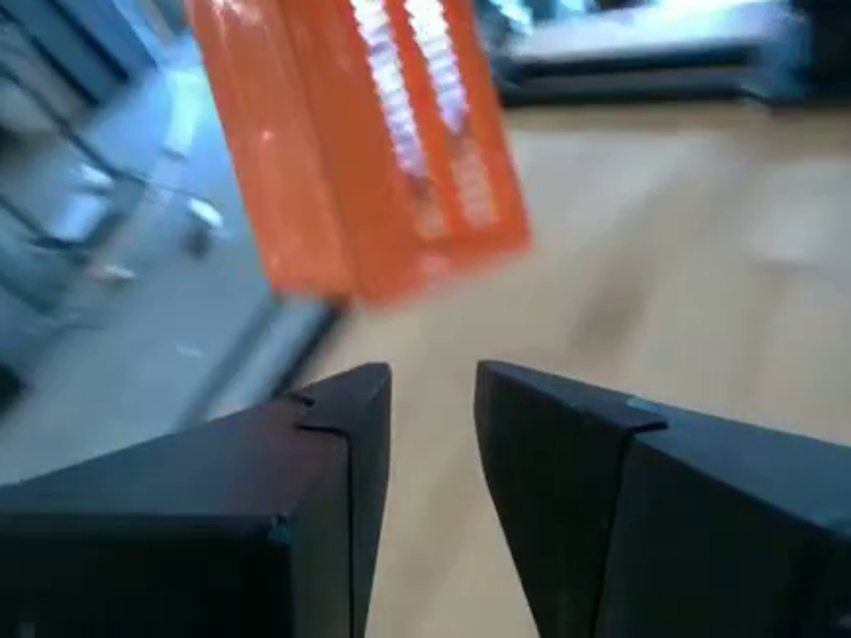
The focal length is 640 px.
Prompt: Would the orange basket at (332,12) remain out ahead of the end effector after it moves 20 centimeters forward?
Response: No.

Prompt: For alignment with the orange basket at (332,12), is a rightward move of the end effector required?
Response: No.

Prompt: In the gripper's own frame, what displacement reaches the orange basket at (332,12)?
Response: Left 2.5 centimeters, up 7.2 centimeters and forward 16.2 centimeters.

